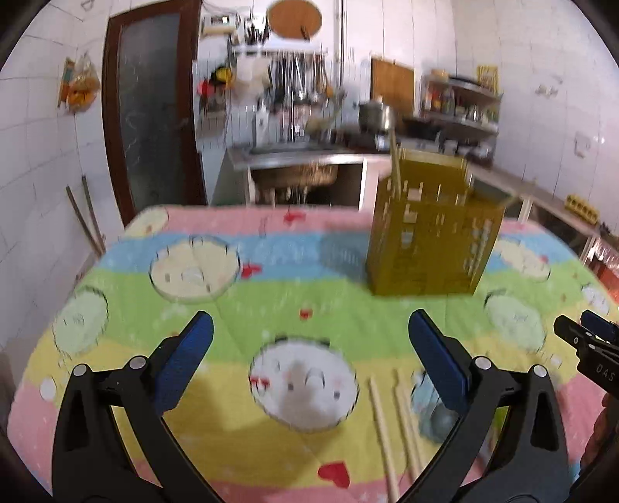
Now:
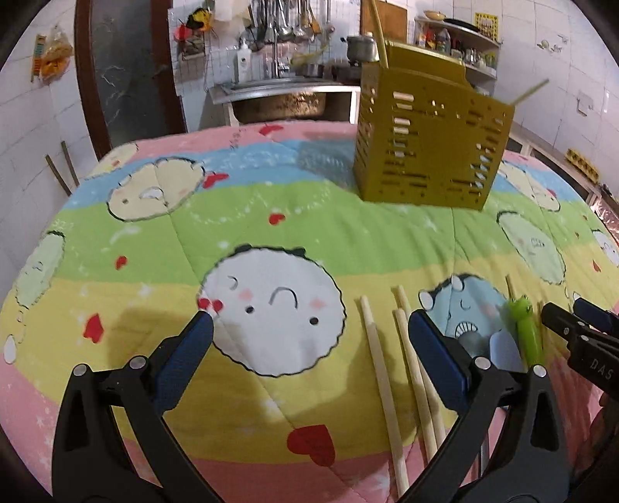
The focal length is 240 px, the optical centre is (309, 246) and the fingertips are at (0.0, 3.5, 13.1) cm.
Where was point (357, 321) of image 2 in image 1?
[367, 394]
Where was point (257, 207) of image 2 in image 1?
[290, 302]
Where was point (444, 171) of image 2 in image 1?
[441, 269]
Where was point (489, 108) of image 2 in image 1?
[482, 215]
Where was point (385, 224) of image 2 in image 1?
[390, 319]
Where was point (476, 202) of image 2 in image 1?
[468, 289]
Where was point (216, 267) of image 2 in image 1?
[261, 351]
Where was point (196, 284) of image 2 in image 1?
[246, 364]
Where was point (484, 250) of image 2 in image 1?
[469, 334]
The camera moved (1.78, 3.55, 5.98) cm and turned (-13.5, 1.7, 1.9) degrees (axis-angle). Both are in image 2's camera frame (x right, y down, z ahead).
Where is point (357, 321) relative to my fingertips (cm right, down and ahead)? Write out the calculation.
In image 1: (367, 394)
Lens distortion: too large to triangulate
Depth by eye: about 13.7 cm
Right of the camera: about 2.9 cm
Down from the camera: about 4.5 cm
Offset = (right, down, depth) - fingertips = (2.9, 4.5, 13.7) - (0.0, 3.5, 13.1) = (2.9, 1.0, 0.6) cm
Between the fingers? maybe
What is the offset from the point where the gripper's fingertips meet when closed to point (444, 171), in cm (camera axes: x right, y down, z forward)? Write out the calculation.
In image 1: (441, 269)
Lens distortion: too large to triangulate
Depth by eye: about 19.7 cm
Right of the camera: about 13.0 cm
Down from the camera: about -7.3 cm
Offset = (right, down, depth) - fingertips = (13.0, -7.3, 19.7) - (0.0, 3.5, 13.1) = (13.0, -10.8, 6.6) cm
Between the fingers? no
